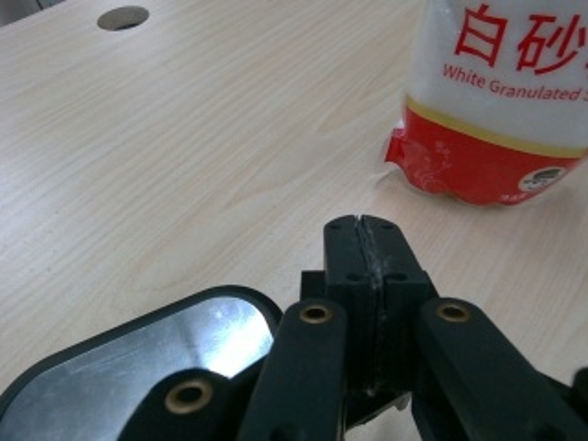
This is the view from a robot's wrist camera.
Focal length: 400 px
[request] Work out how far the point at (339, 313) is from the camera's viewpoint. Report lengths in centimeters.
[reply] The depth is 7.4cm.
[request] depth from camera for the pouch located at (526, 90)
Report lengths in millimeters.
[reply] Somewhere near 150mm.
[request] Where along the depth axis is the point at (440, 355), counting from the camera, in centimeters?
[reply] Depth: 6.4cm.
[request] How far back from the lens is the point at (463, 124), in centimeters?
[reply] About 17.3cm from the camera.
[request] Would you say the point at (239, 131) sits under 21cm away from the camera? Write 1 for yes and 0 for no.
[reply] 0
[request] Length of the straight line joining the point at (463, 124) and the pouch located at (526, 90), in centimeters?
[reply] roughly 2.9cm
